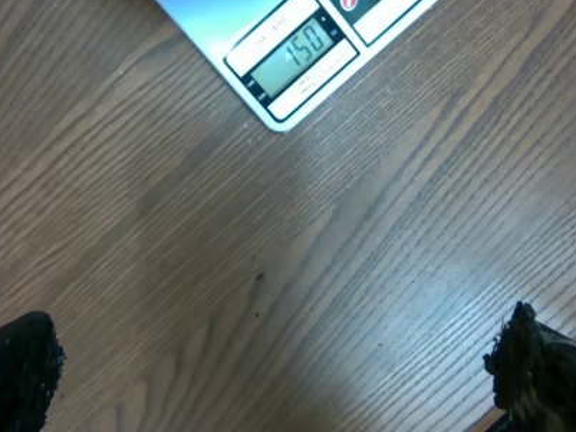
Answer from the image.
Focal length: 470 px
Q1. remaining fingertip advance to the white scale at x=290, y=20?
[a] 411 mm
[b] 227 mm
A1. b

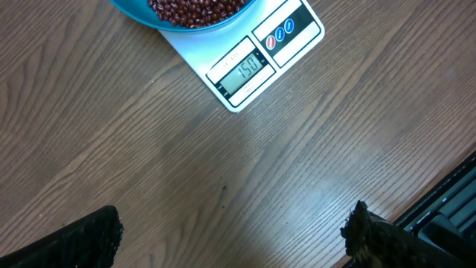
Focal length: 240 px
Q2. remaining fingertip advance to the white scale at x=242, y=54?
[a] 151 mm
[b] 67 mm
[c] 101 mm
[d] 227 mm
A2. d

